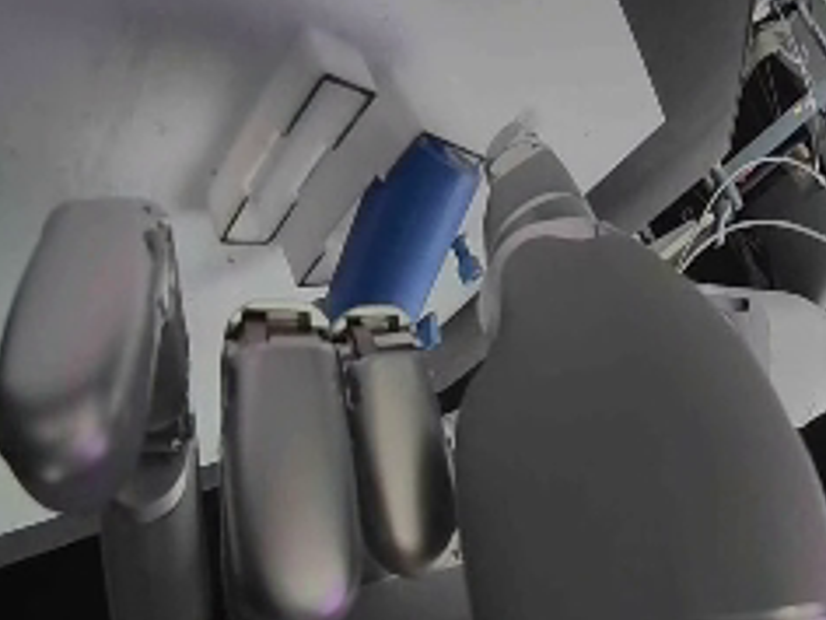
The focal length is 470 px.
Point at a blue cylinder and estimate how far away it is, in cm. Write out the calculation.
Position in the image: (404, 225)
Opposite edges: (359, 215), (447, 257)
Size in the image = sqrt((447 - 359)**2 + (257 - 215)**2) = 98 px
Physical size ~ 3.0 cm
Depth = focal length * physical size / size in the image = 470 * 3.0 / 98 = 14.4 cm
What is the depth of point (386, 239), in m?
0.14
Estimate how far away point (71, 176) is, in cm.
9.0
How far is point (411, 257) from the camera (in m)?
0.14
